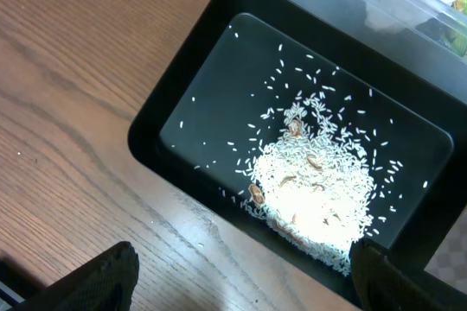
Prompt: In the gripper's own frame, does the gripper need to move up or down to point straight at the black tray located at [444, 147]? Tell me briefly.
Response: Move down.

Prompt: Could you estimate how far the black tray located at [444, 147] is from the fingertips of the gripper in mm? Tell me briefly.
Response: That's about 260 mm.

